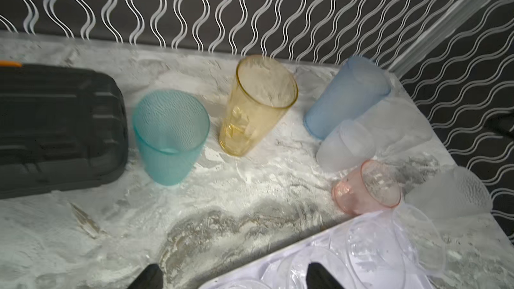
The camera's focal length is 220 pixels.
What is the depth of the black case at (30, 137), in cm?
24.4
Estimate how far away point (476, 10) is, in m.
0.559
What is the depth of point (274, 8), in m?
0.463
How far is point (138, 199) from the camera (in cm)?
29.0
